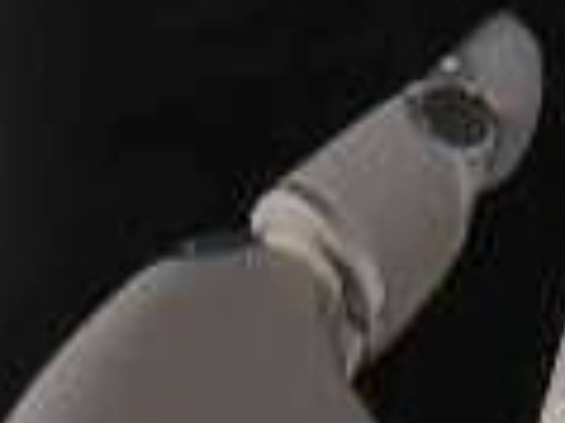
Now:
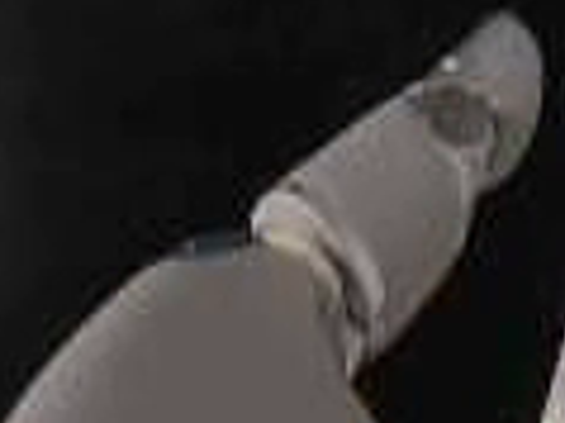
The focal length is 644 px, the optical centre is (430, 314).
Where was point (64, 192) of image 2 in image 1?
[70, 200]
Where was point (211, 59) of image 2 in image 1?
[219, 70]
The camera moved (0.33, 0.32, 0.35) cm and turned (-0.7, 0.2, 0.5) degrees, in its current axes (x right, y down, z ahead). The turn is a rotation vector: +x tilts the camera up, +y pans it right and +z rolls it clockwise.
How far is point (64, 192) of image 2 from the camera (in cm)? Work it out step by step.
In image 1: (70, 200)
Lens distortion: too large to triangulate
Depth ≈ 84.5 cm
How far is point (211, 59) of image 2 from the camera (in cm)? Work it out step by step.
In image 1: (219, 70)
Lens distortion: too large to triangulate
Depth ≈ 79.9 cm
